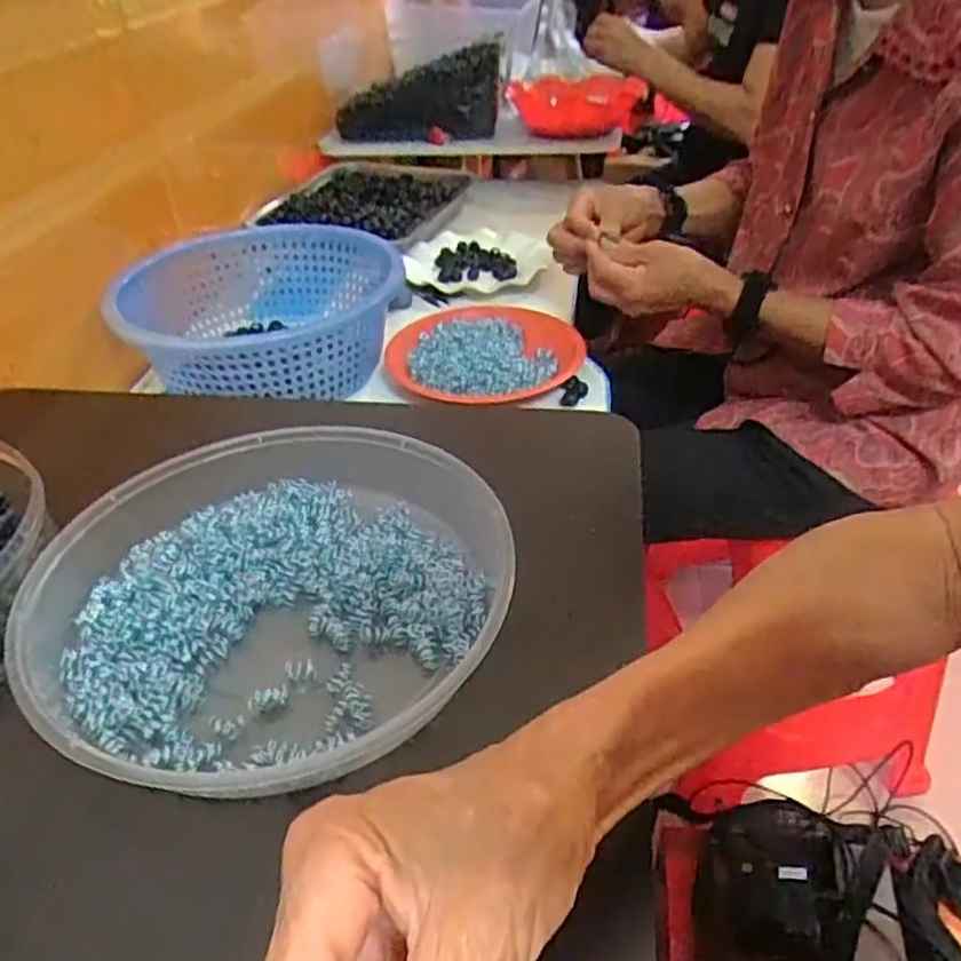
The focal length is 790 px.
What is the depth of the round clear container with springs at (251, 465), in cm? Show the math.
Opposite edges: (9, 611), (508, 611)
Actual size ≈ 25.6 cm
Size in the image = 508 − 9 = 499 px
Depth = focal length × actual size ÷ size in the image = 790 × 25.6 ÷ 499 = 40.5 cm
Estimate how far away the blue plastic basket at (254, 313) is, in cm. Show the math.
Opposite edges: (105, 292), (397, 304)
Actual size ≈ 29.0 cm
Size in the image = √((397 − 105)² + (304 − 292)²) = 292 px
Depth = focal length × actual size ÷ size in the image = 790 × 29.0 ÷ 292 = 78.5 cm
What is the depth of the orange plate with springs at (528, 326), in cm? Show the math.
Opposite edges: (384, 355), (585, 355)
Actual size ≈ 19.8 cm
Size in the image = 585 − 384 = 201 px
Depth = focal length × actual size ÷ size in the image = 790 × 19.8 ÷ 201 = 77.8 cm
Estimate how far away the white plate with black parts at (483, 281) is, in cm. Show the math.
Opposite edges: (403, 261), (550, 261)
Actual size ≈ 18.1 cm
Size in the image = 550 − 403 = 147 px
Depth = focal length × actual size ÷ size in the image = 790 × 18.1 ÷ 147 = 97.3 cm
